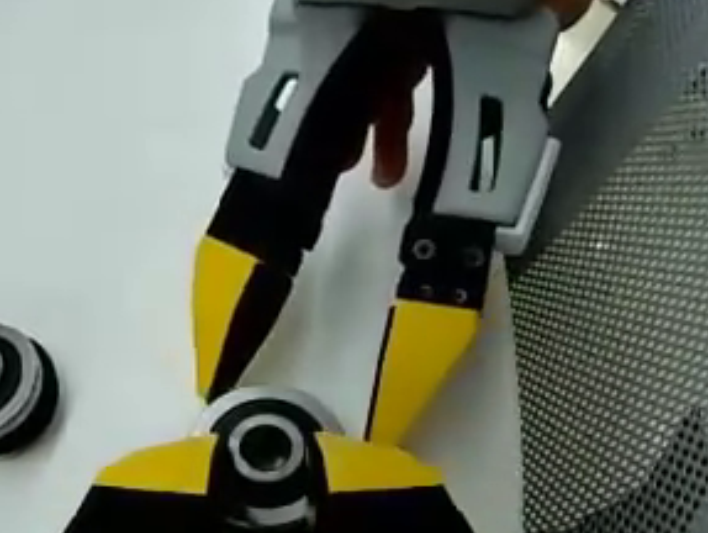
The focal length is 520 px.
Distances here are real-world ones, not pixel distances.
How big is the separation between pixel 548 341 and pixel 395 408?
0.100m

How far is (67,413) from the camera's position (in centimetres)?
14.3

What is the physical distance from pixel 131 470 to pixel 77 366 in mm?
81

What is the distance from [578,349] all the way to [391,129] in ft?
0.372

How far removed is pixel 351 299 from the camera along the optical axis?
0.618 feet

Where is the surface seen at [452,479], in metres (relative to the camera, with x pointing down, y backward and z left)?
(0.064, -0.146, -0.031)

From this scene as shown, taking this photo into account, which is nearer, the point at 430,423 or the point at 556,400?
the point at 430,423

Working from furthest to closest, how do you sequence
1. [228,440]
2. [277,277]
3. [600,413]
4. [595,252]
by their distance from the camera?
[595,252] > [600,413] > [277,277] > [228,440]

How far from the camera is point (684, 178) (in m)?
0.166

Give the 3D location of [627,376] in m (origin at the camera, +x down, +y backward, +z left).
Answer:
(0.042, -0.168, -0.099)

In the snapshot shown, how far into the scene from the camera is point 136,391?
153 mm

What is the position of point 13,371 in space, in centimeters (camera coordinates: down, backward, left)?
(3.4, -12.9, 9.9)

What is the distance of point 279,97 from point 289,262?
50mm

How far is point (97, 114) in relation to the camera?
255 millimetres

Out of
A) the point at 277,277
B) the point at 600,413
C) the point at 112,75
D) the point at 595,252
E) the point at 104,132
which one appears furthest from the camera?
the point at 112,75

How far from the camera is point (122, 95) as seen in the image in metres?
0.271

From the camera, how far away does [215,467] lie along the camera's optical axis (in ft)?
0.326

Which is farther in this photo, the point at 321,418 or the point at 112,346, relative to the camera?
the point at 112,346

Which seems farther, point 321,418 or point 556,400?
point 556,400

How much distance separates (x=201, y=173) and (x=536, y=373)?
0.169 meters

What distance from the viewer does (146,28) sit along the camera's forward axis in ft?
1.107

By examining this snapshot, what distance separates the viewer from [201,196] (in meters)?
0.217

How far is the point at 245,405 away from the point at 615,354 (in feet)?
0.434
